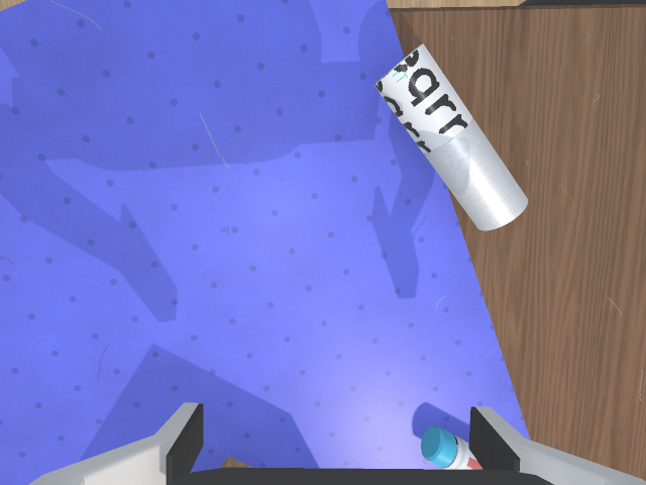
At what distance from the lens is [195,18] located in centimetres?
13.6

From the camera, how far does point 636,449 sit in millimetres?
198

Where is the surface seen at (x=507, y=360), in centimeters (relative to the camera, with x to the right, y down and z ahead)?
(8.6, 5.5, 17.9)

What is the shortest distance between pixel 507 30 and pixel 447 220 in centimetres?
7.6

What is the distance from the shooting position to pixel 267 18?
0.454 ft

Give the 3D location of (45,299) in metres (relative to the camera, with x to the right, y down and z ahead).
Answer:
(-0.108, 0.022, 0.149)

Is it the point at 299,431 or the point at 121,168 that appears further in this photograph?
the point at 299,431

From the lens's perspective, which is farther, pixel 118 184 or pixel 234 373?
pixel 234 373

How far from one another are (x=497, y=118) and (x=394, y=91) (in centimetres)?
5.2

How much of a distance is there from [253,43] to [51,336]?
0.138 metres

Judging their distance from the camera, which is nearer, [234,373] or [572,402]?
[234,373]

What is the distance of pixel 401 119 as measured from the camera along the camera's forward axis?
14.0cm

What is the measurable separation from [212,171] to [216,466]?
130 millimetres

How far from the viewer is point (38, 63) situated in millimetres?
133

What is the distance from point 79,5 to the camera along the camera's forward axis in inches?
5.17

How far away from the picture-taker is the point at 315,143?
14.9cm

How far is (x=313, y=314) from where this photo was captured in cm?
16.3
